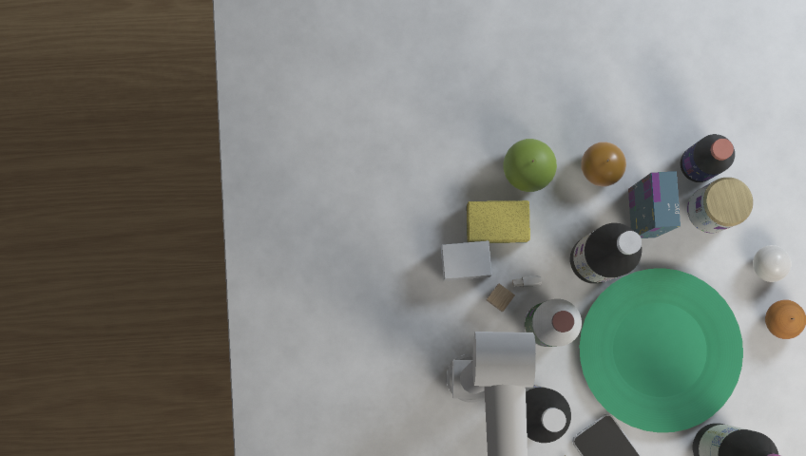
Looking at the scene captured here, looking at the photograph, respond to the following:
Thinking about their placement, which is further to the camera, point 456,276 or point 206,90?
point 206,90

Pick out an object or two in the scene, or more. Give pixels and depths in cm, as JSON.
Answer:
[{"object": "bottle", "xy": [553, 323], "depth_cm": 166.1}]

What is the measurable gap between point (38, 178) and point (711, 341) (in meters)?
1.582

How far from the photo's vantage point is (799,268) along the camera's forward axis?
1879 mm

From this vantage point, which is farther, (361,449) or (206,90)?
(206,90)

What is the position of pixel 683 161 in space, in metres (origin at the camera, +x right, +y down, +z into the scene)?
(0.437, -0.104, 1.870)

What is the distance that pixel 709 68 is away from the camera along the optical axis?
1912 mm

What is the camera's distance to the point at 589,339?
6.086 feet

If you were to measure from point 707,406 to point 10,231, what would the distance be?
162.0cm

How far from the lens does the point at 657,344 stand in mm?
1863

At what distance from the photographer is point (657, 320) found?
186.7cm

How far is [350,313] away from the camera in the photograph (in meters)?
1.872

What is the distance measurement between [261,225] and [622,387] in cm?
61.3

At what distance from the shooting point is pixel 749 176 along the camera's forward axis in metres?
1.894

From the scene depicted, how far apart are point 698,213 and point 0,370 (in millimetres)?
1623

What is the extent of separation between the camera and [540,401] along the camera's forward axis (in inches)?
64.52

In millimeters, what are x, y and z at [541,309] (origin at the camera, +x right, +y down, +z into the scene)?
(198, 116, 1720)
